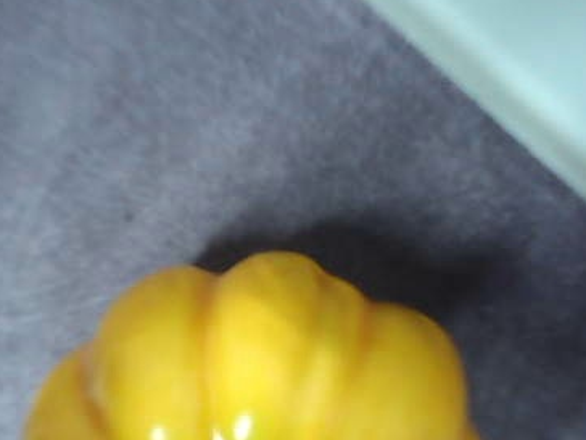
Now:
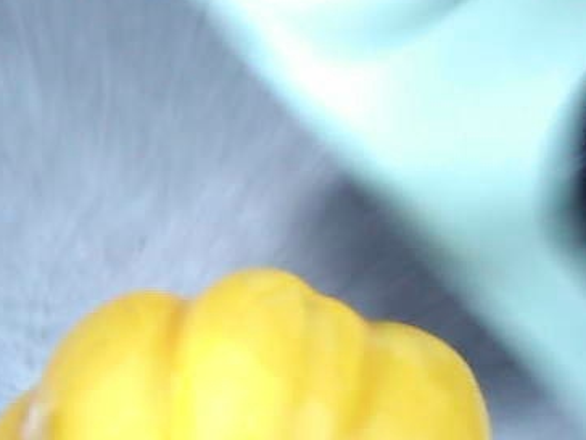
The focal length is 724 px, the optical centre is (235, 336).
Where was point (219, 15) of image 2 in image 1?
out of view
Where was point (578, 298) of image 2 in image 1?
out of view
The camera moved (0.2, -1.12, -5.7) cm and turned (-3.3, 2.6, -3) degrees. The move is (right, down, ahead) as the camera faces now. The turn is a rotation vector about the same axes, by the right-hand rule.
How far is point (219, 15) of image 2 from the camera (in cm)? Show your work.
Match in image 1: out of view, so can't triangulate
Depth ≈ 18.3 cm
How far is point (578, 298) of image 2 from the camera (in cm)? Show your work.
Match in image 1: out of view, so can't triangulate
Depth ≈ 14.1 cm
